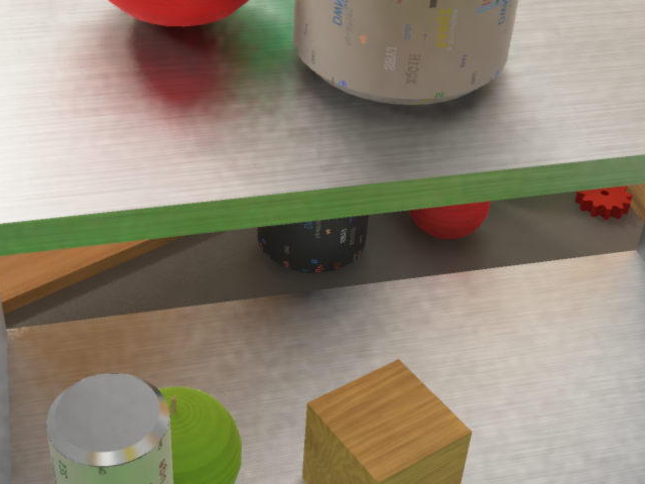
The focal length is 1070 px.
Q1. Which would the camera see as farther away: the spot at 365,25 or the spot at 211,373?
A1. The spot at 211,373.

Q2. What is the depth value of the spot at 204,320 (cm)? Roughly is fine.
A2. Around 70 cm.

Q3. which is deeper the gear at 605,202 or the cube at 383,434
A3. The gear.

